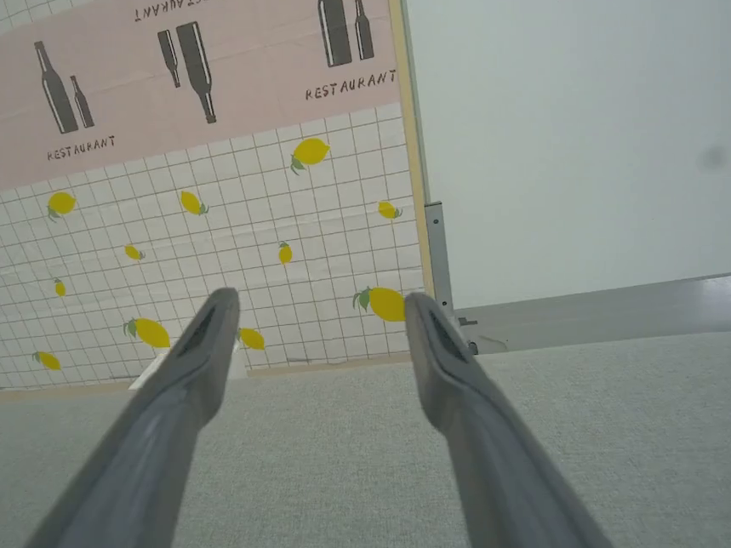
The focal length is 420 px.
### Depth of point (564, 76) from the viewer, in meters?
I'd estimate 0.933 meters.

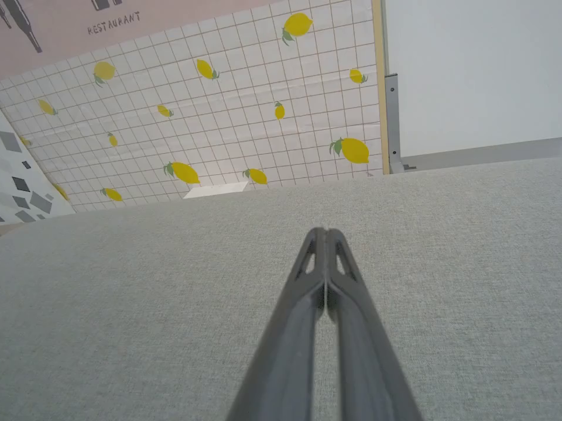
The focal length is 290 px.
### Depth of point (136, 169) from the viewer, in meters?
I'd estimate 1.083 meters.

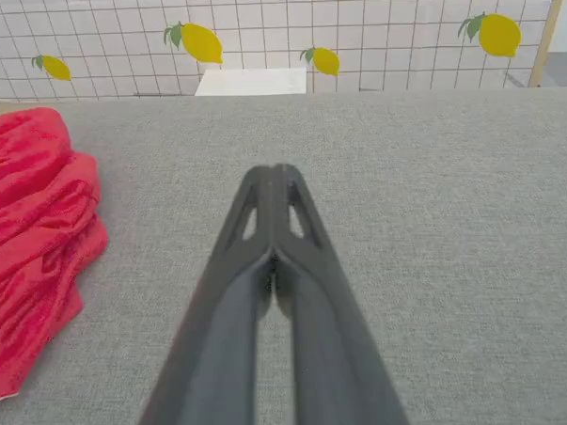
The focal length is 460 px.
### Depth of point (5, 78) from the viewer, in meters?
I'd estimate 0.973 meters.

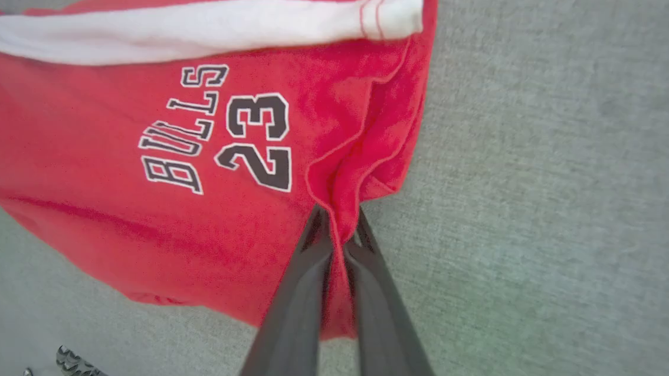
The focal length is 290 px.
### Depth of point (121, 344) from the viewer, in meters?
I'd estimate 0.158 meters.

